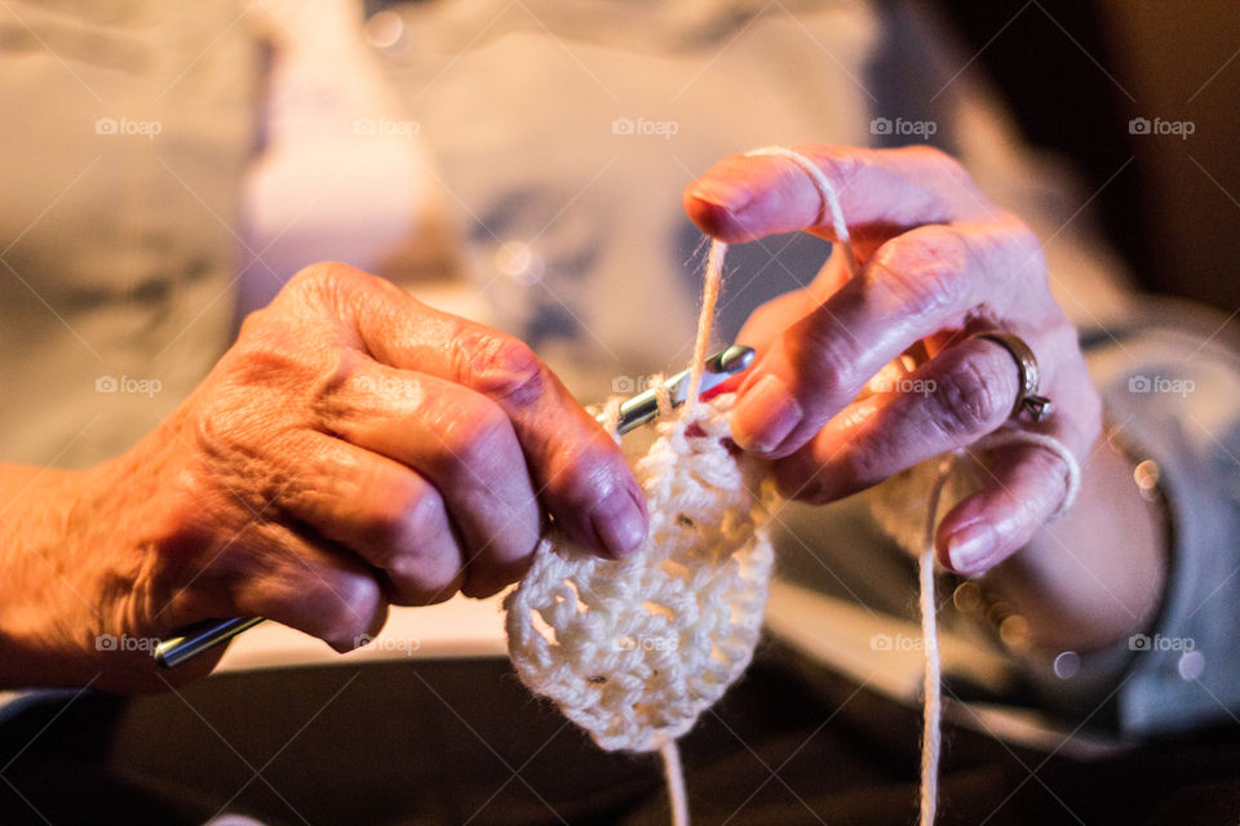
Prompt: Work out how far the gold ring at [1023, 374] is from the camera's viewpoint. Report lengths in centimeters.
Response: From the lens, the gold ring at [1023, 374] is about 19.2 centimeters away.

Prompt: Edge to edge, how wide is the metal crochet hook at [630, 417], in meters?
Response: Edge to edge, the metal crochet hook at [630, 417] spans 0.005 meters.

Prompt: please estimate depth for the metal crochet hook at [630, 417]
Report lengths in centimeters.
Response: The camera is separated from the metal crochet hook at [630, 417] by 17.2 centimeters.

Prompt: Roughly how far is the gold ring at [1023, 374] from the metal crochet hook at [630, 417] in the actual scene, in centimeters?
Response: Between the gold ring at [1023, 374] and the metal crochet hook at [630, 417], the distance is 8.7 centimeters.

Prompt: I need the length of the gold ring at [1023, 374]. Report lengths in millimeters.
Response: Taking its longest dimension, the gold ring at [1023, 374] measures about 21 millimeters.

